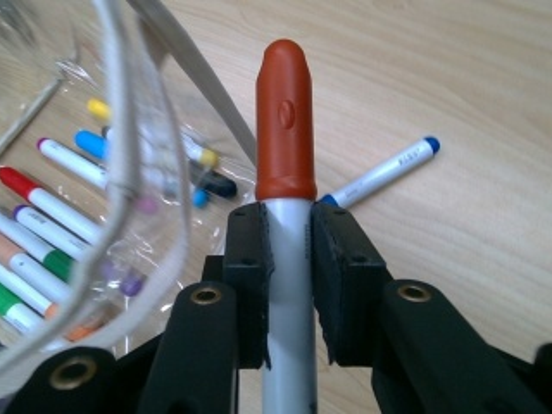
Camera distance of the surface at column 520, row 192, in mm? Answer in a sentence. In this image, the depth of the surface at column 520, row 192 is roughly 272 mm.
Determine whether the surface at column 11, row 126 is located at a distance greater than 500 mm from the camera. No.
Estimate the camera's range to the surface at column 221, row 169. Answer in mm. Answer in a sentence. The estimated depth of the surface at column 221, row 169 from the camera is 301 mm.
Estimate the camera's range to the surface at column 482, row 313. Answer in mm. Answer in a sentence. Seen from the camera, the surface at column 482, row 313 lies at a depth of 248 mm.
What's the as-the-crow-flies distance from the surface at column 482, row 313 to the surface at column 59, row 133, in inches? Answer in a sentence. Going straight from the surface at column 482, row 313 to the surface at column 59, row 133 covers 14.5 in.
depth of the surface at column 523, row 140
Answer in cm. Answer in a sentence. The camera is separated from the surface at column 523, row 140 by 28.5 cm.
